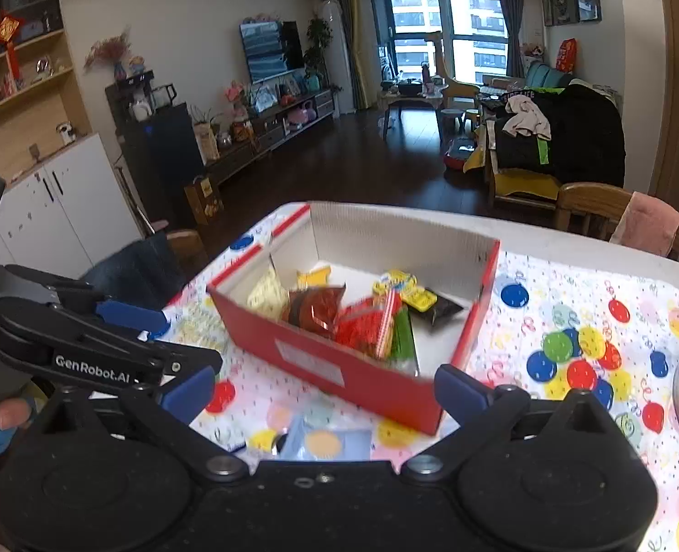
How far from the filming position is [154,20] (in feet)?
6.06

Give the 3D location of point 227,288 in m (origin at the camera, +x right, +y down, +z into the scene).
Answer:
(-0.134, 0.014, 0.394)

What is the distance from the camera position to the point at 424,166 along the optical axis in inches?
105.03

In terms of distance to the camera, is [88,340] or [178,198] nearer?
[88,340]

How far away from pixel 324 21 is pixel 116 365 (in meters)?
4.88

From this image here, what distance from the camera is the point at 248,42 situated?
2.87m

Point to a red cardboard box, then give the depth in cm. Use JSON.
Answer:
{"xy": [333, 365], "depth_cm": 30.8}

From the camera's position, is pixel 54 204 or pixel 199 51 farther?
pixel 199 51

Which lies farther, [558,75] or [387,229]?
[558,75]

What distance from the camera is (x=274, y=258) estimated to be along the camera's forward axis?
45.8cm

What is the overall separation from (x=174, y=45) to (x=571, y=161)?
300.7cm

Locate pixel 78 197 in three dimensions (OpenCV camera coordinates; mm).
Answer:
(-1486, -471, 1491)

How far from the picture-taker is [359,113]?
4390 millimetres

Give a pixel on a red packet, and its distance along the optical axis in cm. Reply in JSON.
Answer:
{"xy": [364, 329], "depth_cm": 36.8}

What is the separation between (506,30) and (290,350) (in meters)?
5.04

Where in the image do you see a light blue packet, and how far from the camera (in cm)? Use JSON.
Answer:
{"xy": [324, 441], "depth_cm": 29.7}

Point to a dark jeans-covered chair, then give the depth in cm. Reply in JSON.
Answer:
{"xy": [138, 269], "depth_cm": 62.8}

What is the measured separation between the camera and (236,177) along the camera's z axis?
9.876 ft

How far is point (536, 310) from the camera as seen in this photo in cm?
41.1

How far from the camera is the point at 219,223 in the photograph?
2.33 meters

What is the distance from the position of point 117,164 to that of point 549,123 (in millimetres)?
2813
